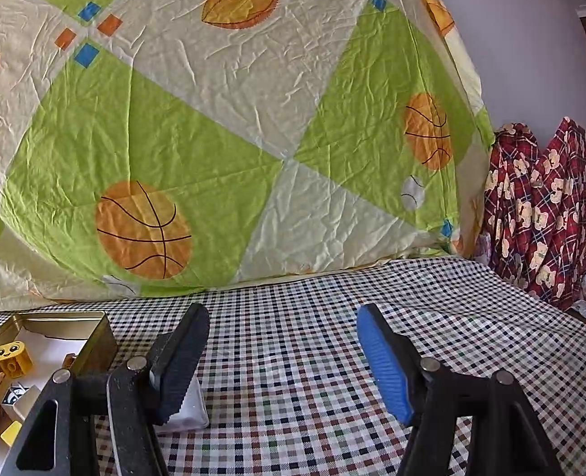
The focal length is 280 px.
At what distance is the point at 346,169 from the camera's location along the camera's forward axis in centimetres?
45.5

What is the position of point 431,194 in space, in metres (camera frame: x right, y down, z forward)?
(0.282, -0.089, 0.511)

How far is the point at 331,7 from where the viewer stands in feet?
1.26

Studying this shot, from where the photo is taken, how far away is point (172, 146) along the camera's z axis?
0.37 metres

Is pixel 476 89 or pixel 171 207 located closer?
pixel 171 207

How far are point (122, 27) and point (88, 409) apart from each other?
1.669 feet

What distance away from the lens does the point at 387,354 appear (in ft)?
0.28

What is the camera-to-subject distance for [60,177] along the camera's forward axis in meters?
0.31

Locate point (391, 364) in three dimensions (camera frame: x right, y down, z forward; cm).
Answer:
(3.2, 4.1, 7.9)

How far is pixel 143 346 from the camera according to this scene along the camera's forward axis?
0.30 meters

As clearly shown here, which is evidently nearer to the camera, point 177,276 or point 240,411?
point 240,411

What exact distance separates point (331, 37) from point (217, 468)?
60.1 centimetres

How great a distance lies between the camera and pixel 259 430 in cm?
19.2

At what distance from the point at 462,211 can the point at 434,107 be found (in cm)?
25.4

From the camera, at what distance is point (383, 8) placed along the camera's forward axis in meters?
0.41

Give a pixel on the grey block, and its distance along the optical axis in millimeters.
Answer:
[193, 410], 189 millimeters

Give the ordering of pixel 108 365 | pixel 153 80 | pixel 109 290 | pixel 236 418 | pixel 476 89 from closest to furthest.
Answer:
pixel 236 418
pixel 108 365
pixel 153 80
pixel 109 290
pixel 476 89

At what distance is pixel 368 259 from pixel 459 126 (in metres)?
0.39
